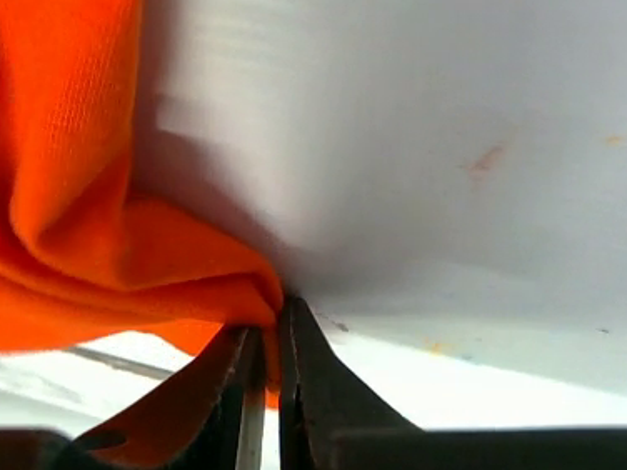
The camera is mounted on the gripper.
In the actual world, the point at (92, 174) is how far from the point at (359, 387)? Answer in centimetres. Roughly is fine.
6 cm
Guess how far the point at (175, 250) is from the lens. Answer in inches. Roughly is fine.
5 in
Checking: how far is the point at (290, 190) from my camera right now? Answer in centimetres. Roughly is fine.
11 cm
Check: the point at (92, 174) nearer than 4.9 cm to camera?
no
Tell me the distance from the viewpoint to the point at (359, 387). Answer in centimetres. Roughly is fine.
9 cm
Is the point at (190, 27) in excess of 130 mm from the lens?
no
